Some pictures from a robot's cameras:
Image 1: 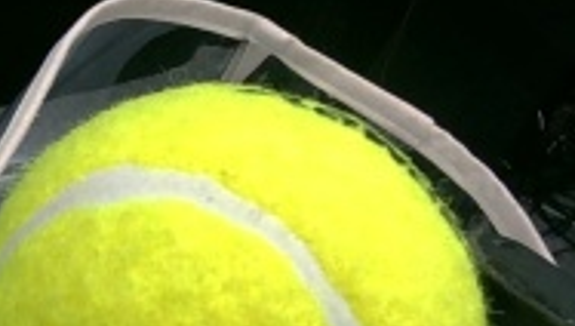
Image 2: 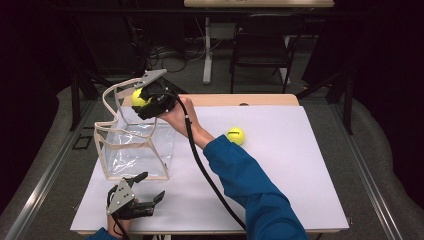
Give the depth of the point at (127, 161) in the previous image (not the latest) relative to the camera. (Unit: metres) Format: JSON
{"result_m": 0.07}
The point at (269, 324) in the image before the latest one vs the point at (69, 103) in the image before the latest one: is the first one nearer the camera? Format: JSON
{"result": true}
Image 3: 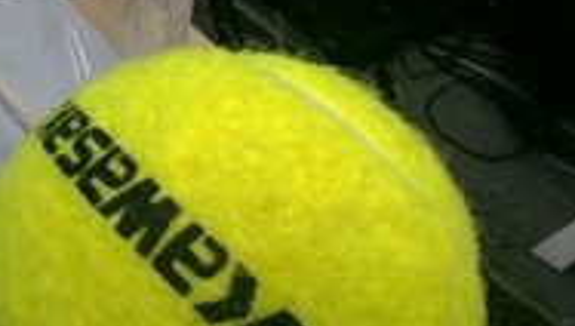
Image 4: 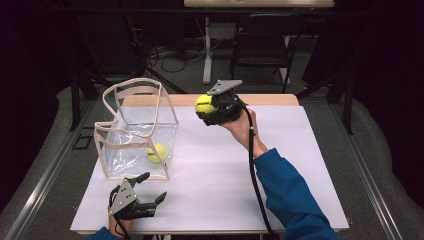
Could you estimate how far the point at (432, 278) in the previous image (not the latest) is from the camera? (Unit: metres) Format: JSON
{"result_m": 0.07}
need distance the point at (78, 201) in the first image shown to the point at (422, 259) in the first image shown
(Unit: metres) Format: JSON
{"result_m": 0.04}
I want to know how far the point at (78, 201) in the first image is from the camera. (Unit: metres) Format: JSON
{"result_m": 0.07}
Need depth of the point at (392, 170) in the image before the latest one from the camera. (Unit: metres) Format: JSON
{"result_m": 0.07}
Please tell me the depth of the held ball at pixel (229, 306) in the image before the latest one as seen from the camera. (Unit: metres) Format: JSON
{"result_m": 0.07}
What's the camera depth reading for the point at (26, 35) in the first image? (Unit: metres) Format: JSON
{"result_m": 1.07}
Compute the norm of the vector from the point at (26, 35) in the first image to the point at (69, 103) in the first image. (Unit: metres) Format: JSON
{"result_m": 0.93}
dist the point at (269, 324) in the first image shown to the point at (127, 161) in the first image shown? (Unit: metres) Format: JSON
{"result_m": 0.02}
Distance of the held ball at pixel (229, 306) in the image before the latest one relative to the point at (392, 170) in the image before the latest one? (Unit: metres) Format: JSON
{"result_m": 0.02}
